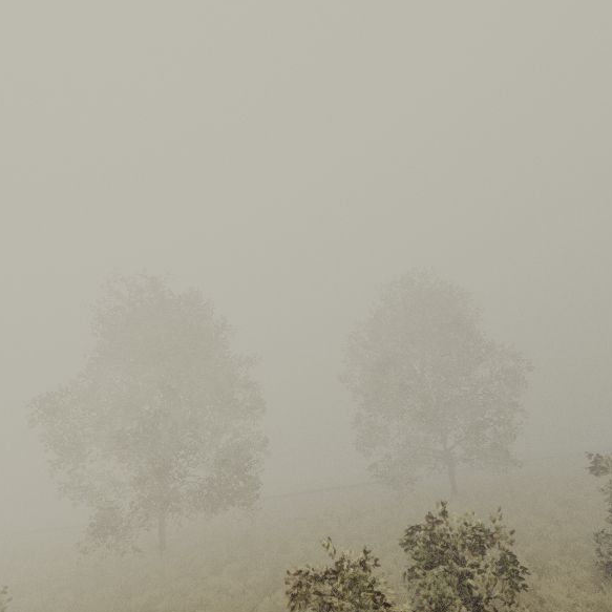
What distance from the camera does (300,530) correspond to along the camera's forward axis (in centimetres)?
2165

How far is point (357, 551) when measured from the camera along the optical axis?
1591cm

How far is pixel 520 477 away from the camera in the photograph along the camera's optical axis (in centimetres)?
3341

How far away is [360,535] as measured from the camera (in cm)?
1900

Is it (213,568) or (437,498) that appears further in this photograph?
(437,498)

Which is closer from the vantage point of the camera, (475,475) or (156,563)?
(156,563)

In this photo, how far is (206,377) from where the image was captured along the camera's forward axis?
83.2 ft

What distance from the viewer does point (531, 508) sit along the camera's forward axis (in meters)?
19.6

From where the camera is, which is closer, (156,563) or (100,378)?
(156,563)

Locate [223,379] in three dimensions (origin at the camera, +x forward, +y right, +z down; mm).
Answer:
(25505, -6386, 5787)

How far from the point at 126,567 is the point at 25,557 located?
12.3m

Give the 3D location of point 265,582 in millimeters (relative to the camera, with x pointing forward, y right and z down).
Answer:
(13511, -1685, 11322)

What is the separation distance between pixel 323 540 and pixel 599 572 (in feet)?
33.8

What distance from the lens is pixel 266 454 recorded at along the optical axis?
26.9 m

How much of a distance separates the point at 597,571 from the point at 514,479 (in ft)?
86.5

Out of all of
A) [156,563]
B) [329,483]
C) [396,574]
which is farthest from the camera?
[329,483]

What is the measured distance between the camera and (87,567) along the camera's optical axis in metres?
19.3

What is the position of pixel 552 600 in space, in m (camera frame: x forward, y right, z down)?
(9.41, 6.84, 8.25)

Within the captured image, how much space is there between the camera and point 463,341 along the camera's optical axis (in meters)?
26.2

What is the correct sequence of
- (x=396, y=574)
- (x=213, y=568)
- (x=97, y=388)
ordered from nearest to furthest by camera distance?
1. (x=396, y=574)
2. (x=213, y=568)
3. (x=97, y=388)
